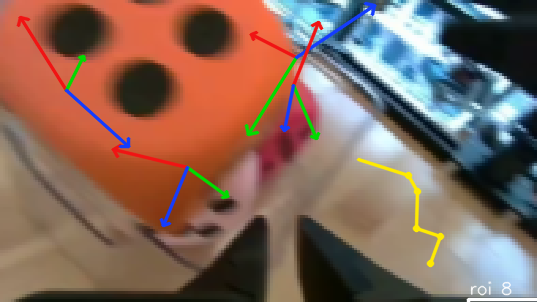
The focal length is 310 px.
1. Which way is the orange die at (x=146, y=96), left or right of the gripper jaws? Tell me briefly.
Looks like left.
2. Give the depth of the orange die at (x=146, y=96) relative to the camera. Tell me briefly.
Its depth is about 3.5 inches.
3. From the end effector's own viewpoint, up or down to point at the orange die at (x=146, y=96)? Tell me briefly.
Up, in the image.
